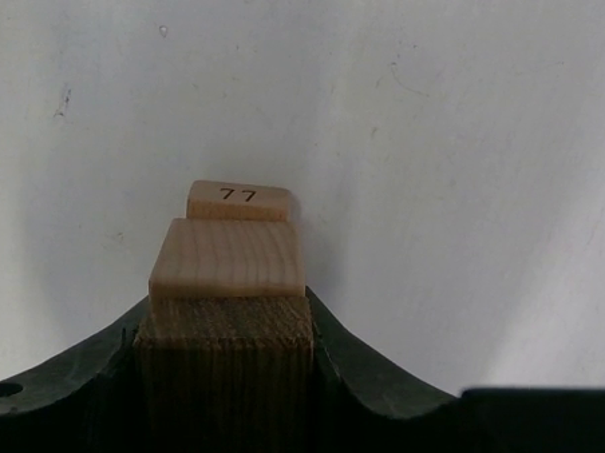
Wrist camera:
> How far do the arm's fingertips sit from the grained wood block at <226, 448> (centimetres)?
It measures 6.0 cm.
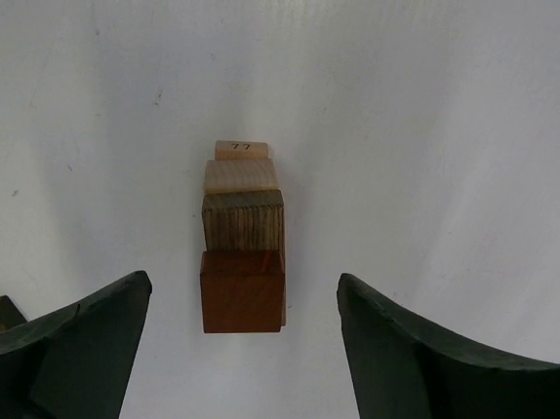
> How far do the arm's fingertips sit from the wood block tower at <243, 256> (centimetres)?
It measures 1.3 cm.
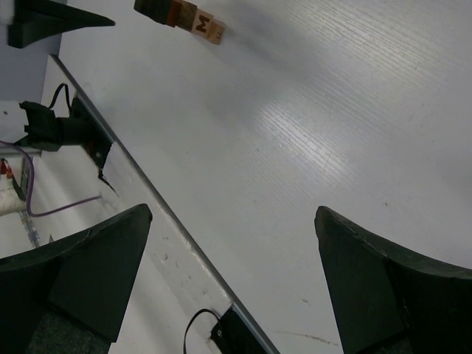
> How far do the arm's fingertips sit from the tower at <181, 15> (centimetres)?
It measures 30.6 cm.
